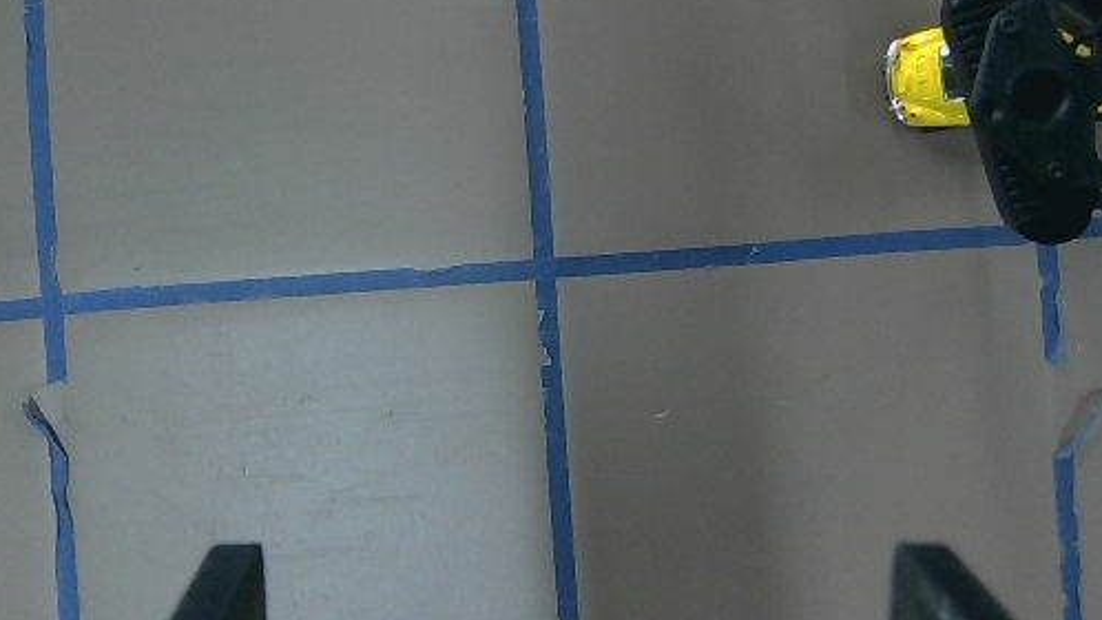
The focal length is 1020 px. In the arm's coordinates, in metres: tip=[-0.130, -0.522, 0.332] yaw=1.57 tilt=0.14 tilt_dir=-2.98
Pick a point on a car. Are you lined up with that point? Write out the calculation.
Car: pixel (923, 96)
Going straight down, the gripper lands at: (533, 339)
Error right in the picture ≈ 0.181 m
Error up in the picture ≈ 0.113 m
Picture right, in the arm's axes = (cos(yaw), sin(yaw)) = (cos(1.57), sin(1.57)) = (0.001, 1.000)
Picture up, in the arm's axes = (-sin(yaw), cos(yaw)) = (-1.000, 0.001)
Move = error right × picture right + error up × picture up = 0.181 × (0.001, 1.000) + 0.113 × (-1.000, 0.001) = (-0.113, 0.181) m
Target = tip + move = (-0.130, -0.522) + (-0.113, 0.181) = (-0.243, -0.341) m
Distance to move = √((-0.113)² + 0.181²) = 0.213 m
Lined up (within 0.02 m)? 0.213 ≥ 0.02, so no
